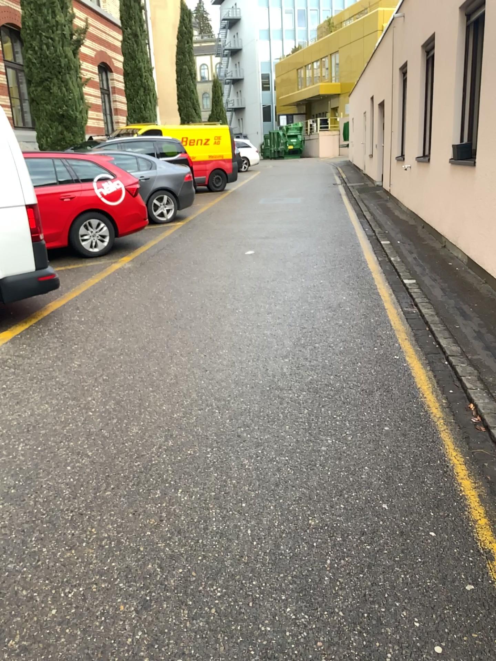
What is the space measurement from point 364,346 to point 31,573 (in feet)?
9.28

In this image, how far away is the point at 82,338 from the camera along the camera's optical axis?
14.7ft

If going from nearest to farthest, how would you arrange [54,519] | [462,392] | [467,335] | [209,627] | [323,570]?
[209,627], [323,570], [54,519], [462,392], [467,335]

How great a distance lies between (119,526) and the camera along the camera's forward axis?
2.31m

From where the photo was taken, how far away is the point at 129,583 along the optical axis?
200 cm

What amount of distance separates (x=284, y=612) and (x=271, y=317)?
3.09 metres

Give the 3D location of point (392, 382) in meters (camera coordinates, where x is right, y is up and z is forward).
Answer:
(0.95, -0.39, 3.60)

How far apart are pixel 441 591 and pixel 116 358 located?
9.06 feet

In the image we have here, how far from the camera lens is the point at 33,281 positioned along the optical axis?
482 centimetres

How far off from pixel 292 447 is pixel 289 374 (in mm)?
915

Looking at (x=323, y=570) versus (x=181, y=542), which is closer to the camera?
(x=323, y=570)

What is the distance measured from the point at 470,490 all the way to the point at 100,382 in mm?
2354

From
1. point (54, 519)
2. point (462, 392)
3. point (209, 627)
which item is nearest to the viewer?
point (209, 627)

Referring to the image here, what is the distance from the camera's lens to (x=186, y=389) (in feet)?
11.6

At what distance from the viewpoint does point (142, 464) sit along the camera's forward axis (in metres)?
2.75

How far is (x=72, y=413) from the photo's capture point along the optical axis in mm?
3293

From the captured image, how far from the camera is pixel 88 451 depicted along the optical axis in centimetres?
288

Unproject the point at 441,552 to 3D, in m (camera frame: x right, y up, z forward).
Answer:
(0.75, -0.89, 2.12)

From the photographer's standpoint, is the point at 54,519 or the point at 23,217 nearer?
the point at 54,519

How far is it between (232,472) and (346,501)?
56 centimetres

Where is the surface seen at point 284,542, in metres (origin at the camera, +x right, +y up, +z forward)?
(0.15, -0.88, 2.20)

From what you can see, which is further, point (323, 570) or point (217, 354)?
point (217, 354)

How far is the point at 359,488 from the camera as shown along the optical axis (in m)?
2.52
